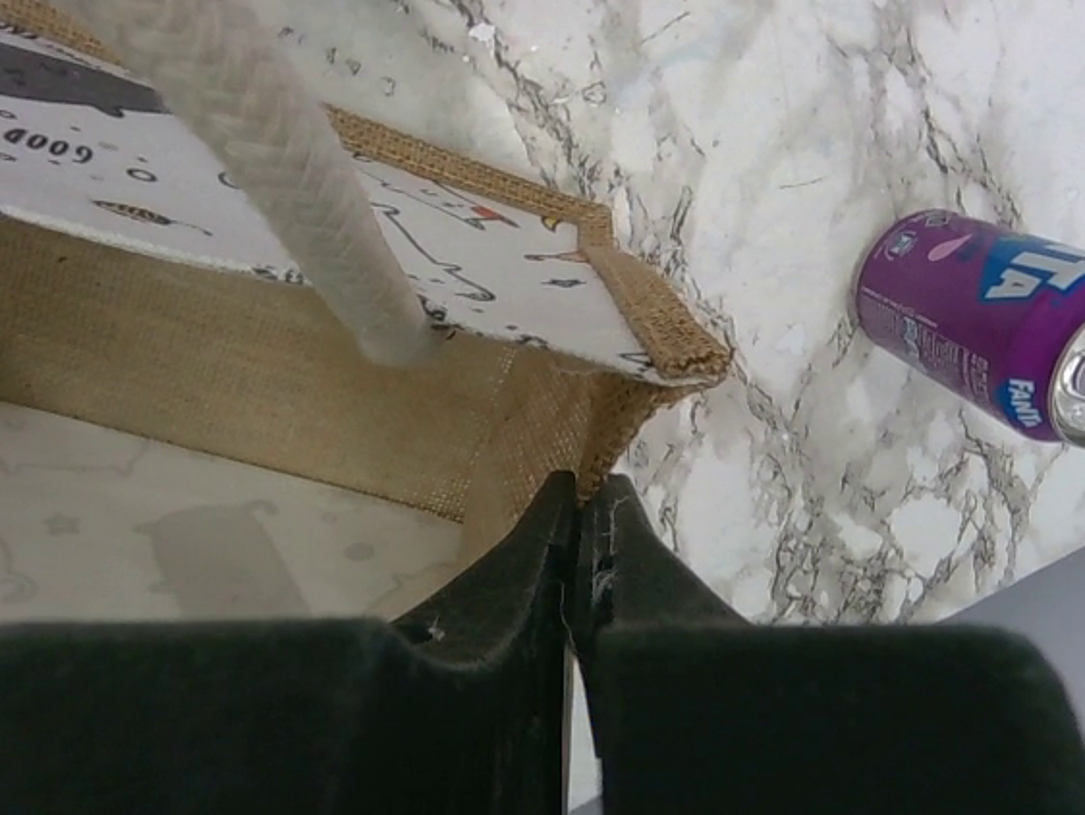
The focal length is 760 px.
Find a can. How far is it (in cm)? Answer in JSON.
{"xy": [1039, 329], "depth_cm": 23.8}
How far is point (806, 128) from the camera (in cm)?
30.1
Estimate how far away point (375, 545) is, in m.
0.253
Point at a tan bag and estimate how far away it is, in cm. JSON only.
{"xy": [186, 352], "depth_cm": 23.9}
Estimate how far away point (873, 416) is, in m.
0.368
